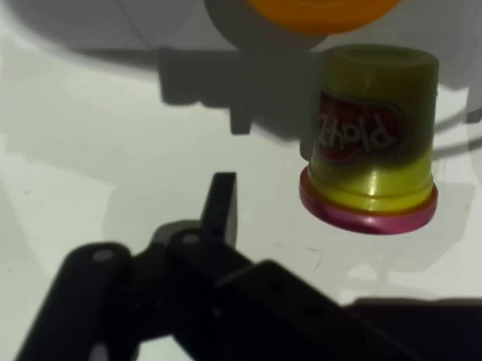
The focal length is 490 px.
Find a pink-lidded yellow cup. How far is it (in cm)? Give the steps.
Location: (366, 182)
Endpoints: (315, 138), (431, 140)
Size in the image = √((431 − 315)² + (140 − 138)²) = 116 px
Real size ≈ 3.9 cm
Distance = focal length × real size / size in the image = 490 × 3.9 / 116 = 16.5 cm
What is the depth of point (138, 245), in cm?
22.0
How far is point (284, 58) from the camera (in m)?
0.184
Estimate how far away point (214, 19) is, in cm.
17.4
